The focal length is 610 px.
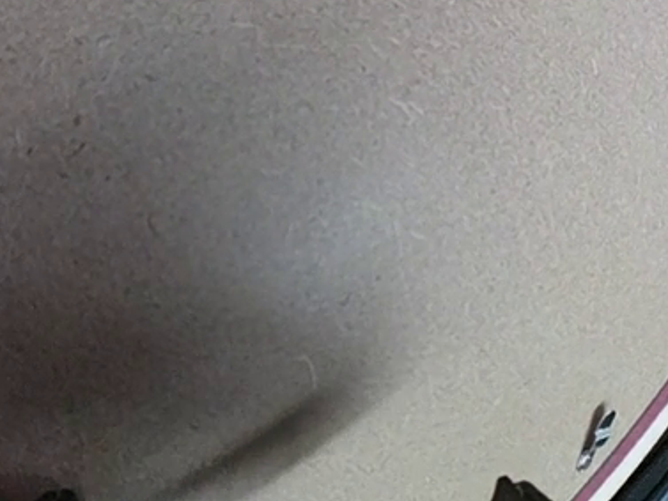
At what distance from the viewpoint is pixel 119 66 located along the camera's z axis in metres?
0.085

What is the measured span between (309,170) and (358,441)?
0.208 ft

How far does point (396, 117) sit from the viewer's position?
113mm

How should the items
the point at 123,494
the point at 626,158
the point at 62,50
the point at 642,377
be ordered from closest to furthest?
the point at 62,50 → the point at 123,494 → the point at 626,158 → the point at 642,377

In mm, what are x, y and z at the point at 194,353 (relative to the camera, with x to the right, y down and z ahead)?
(-25, 19, 106)

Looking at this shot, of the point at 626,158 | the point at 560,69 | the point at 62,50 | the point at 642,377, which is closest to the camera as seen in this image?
the point at 62,50

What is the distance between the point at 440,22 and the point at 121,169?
67mm

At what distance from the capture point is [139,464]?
107mm

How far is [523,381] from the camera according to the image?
15.8 centimetres

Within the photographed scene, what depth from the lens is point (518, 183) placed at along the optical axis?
0.444 feet

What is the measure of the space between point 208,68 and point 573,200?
3.96 inches

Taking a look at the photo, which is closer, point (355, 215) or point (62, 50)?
point (62, 50)

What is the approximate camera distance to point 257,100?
0.322ft

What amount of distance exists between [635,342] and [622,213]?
5.2 cm

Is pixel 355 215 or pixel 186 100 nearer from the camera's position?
pixel 186 100

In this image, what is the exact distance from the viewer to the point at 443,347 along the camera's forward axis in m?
0.137

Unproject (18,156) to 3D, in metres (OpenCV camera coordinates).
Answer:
(-0.047, -0.013, 0.081)

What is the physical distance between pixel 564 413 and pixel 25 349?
15.2cm

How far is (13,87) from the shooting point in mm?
78

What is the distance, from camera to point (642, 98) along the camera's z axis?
0.155 metres

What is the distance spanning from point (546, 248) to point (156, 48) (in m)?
0.105

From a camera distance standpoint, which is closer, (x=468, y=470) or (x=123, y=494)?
(x=123, y=494)

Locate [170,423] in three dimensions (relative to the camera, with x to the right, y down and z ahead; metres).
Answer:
(-0.030, 0.033, 0.108)
